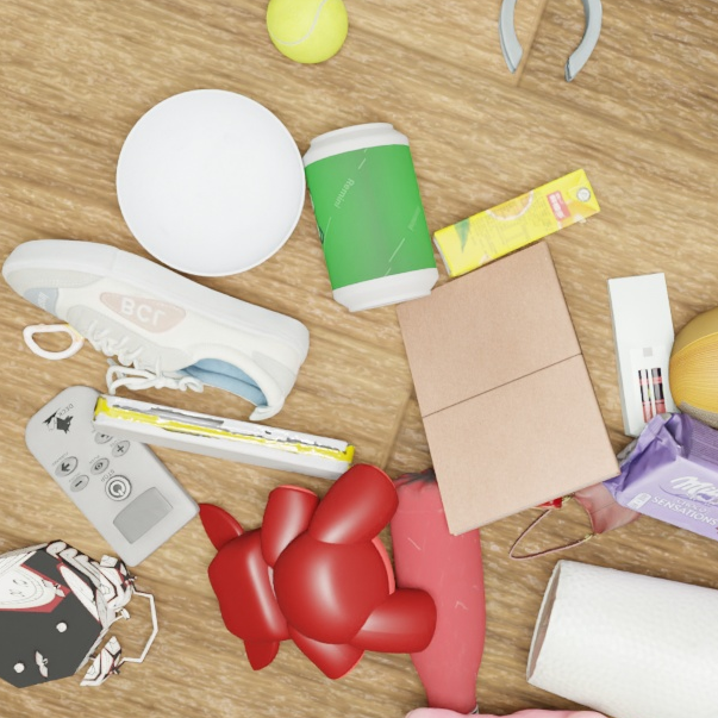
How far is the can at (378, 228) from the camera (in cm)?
88.9
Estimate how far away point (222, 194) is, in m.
0.848
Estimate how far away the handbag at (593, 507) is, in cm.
94.9
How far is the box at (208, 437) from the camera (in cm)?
89.1
